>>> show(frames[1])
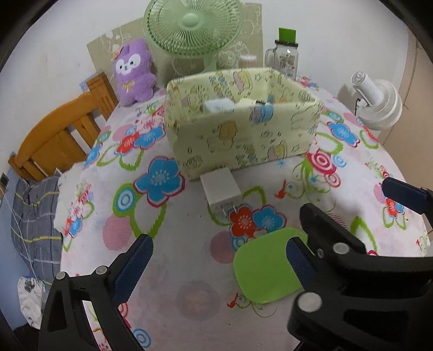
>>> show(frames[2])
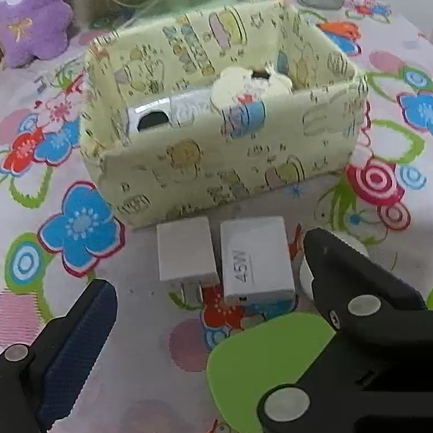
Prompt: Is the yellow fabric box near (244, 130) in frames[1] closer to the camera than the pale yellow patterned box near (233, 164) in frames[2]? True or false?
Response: True

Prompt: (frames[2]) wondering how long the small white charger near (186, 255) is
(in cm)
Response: Roughly 6.2 cm

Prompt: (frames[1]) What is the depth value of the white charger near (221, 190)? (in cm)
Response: Roughly 19.3 cm

